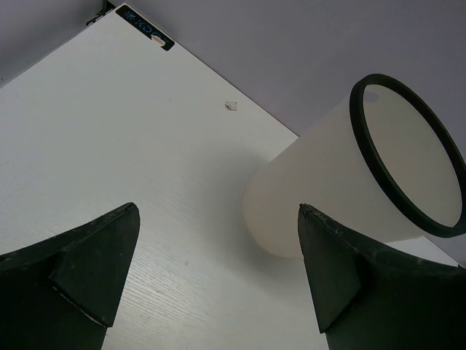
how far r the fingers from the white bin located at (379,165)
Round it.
About 0.18 m from the white bin located at (379,165).
